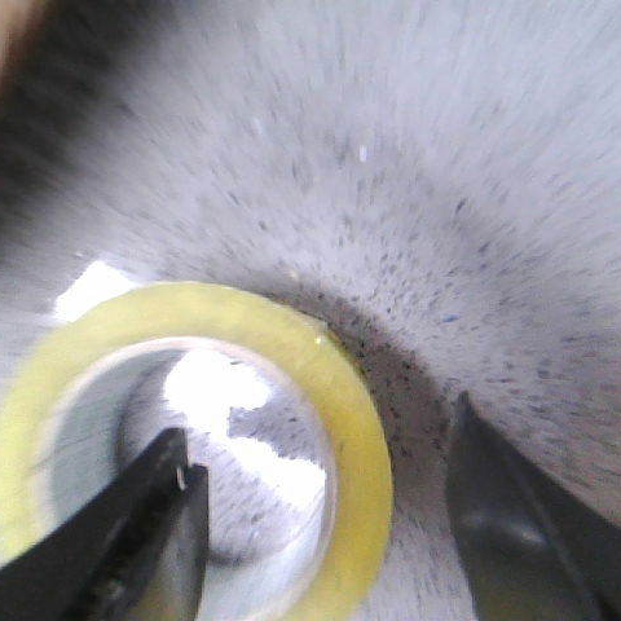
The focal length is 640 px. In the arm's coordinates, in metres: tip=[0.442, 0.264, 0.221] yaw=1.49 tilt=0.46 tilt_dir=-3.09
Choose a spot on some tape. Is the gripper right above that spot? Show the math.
Tape: at (353, 428)
Going straight down, the gripper lands at: (338, 435)
Offset right in the image ~ 0.004 m
Offset up in the image ~ 0.002 m
Image right, in the arm's axes = (cos(yaw), sin(yaw)) = (cos(1.49), sin(1.49)) = (0.081, 0.997)
Image up, in the arm's axes = (-sin(yaw), cos(yaw)) = (-0.997, 0.081)
Move = offset right * image right + offset up * image up = 0.004 * (0.081, 0.997) + 0.002 * (-0.997, 0.081) = (-0.002, 0.004) m
Goal = tip + move = (0.442, 0.264) + (-0.002, 0.004) = (0.440, 0.268) m
Distance to move = sqrt((-0.002)**2 + 0.004**2) = 0.004 m
Lined up (within 0.02 m)? 0.004 < 0.02, so yes
